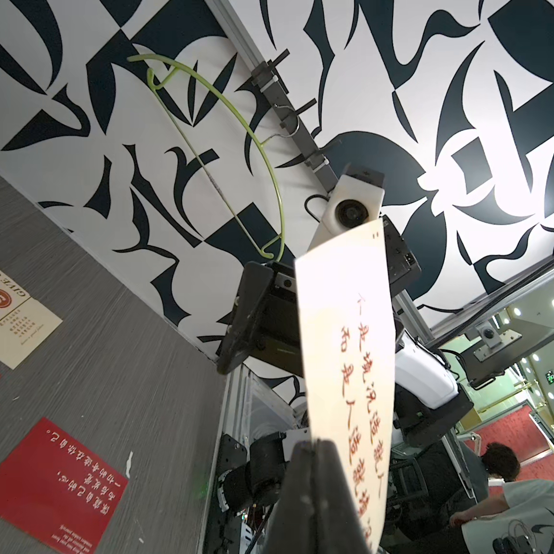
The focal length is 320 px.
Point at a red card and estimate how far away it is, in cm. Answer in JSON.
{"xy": [54, 490], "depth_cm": 38.1}
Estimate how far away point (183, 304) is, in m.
0.78
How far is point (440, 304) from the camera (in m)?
0.84
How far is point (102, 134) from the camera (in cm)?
59.5
